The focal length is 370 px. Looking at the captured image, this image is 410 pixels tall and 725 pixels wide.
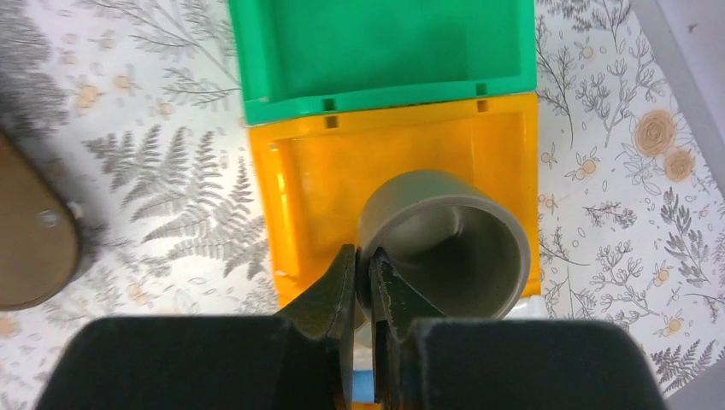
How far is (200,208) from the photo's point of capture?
28.4 centimetres

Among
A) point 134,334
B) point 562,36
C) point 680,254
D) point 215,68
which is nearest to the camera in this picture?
point 134,334

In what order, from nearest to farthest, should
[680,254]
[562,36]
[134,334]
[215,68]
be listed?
[134,334], [215,68], [562,36], [680,254]

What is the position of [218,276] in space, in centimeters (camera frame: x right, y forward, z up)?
(-11.9, 29.6, -5.4)

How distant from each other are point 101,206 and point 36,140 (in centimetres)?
6.1

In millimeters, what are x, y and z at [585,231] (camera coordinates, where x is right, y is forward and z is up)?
(197, 330, -20)

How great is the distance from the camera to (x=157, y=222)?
0.282 m

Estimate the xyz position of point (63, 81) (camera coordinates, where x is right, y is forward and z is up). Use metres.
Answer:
(-0.211, 0.256, 0.089)

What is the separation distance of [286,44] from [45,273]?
0.233m

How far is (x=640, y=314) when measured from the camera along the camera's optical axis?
355 millimetres

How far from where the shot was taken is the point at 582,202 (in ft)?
1.063

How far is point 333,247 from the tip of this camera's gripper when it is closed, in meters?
0.154

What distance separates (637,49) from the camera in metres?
0.304

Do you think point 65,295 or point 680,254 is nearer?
point 65,295

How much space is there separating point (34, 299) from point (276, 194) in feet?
0.614

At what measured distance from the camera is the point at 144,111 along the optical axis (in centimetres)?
26.6

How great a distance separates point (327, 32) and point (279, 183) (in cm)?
11.8

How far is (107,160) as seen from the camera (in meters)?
0.269

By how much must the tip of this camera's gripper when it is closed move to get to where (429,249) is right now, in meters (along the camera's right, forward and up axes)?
(0.032, 0.034, -0.002)

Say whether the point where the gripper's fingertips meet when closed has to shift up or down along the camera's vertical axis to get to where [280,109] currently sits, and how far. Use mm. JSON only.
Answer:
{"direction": "up", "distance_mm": 77}

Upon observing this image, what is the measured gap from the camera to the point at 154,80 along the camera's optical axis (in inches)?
10.34

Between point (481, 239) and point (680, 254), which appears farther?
point (680, 254)

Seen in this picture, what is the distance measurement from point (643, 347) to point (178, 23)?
0.500 m

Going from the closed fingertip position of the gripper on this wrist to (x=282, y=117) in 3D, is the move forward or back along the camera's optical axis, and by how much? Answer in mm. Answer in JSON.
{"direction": "forward", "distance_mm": 68}

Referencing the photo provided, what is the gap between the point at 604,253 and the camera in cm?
33.7

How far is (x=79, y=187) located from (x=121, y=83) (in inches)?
3.28
